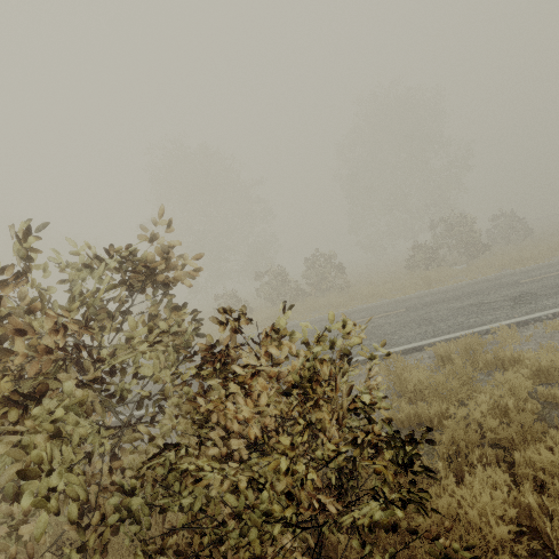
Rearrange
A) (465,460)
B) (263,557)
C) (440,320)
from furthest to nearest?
(440,320), (465,460), (263,557)

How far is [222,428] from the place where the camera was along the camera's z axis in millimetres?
2778

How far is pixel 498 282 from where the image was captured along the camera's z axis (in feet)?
43.2

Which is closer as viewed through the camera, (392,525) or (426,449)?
(392,525)

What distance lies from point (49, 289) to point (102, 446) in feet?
5.83

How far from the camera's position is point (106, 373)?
428 centimetres

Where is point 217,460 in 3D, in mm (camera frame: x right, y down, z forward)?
(-465, 1353, 2825)

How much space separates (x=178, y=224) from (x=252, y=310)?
22226 mm

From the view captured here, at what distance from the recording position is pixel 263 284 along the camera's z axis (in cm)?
2151

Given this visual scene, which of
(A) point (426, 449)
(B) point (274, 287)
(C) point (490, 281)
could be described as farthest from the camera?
(B) point (274, 287)

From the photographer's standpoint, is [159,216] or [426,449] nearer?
[159,216]

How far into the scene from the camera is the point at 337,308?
1788 centimetres

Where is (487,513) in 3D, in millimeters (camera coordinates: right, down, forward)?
(1818, 2039, 3290)

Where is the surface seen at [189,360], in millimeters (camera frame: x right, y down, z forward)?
(-790, 702, 3240)

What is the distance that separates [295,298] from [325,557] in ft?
60.3

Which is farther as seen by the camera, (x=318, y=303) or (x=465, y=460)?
(x=318, y=303)

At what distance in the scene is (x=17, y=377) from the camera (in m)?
3.54

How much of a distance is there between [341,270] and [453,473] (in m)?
18.5

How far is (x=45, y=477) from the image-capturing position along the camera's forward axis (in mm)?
2431

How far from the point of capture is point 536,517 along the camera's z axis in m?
3.32
